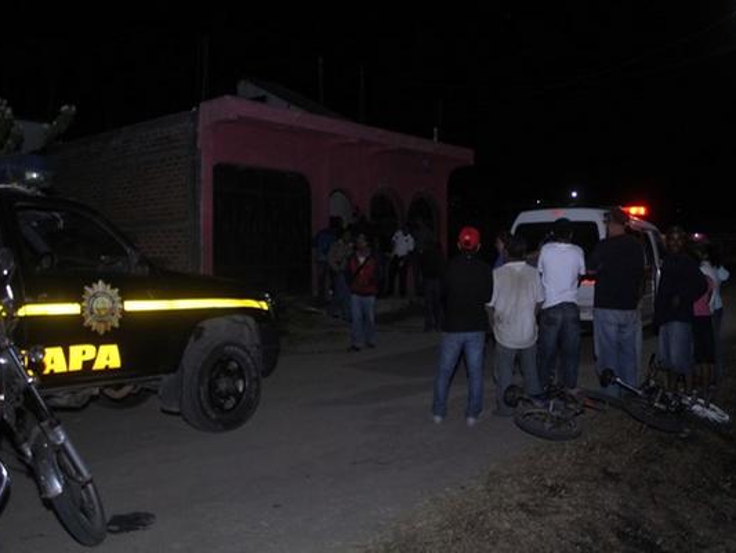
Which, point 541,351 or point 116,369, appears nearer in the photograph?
point 116,369

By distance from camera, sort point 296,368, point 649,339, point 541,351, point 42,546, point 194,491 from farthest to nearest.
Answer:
1. point 649,339
2. point 296,368
3. point 541,351
4. point 194,491
5. point 42,546

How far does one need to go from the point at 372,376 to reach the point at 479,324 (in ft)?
10.1

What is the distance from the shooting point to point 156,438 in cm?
687

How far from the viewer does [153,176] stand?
49.7 ft

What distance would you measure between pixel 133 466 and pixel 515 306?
11.6 ft

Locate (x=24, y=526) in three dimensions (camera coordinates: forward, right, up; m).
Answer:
(4.90, -2.13, -1.54)

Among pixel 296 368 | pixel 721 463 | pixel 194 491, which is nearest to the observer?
pixel 194 491

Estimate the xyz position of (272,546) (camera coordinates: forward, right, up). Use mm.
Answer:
(4492, -542, -1535)

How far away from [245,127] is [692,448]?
10663 mm

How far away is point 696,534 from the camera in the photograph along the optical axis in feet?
16.6

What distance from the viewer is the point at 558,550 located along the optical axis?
4505mm

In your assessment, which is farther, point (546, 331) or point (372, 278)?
point (372, 278)

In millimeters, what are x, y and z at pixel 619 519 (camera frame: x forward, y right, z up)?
(5092, 1625, -1566)

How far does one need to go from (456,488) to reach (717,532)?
172 centimetres

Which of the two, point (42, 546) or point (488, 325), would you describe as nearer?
point (42, 546)

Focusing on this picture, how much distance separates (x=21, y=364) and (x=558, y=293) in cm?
502

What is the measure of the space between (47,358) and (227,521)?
184 centimetres

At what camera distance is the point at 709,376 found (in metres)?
8.32

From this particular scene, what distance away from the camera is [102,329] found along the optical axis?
5.94 metres

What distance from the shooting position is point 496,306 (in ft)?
23.8

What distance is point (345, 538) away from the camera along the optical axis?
4583 millimetres

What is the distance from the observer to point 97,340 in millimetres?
5919
